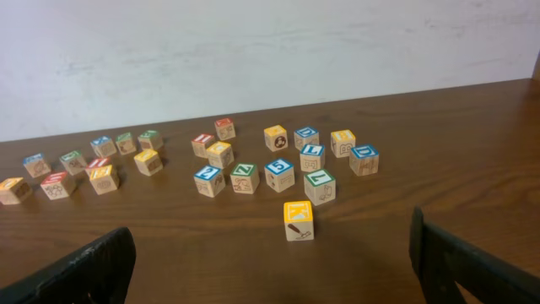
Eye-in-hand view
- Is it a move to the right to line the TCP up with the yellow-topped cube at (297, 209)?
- yes
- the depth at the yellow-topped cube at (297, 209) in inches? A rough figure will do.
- ~12 inches
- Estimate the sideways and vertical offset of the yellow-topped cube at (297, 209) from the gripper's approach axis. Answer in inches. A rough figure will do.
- right by 1 inch / down by 4 inches
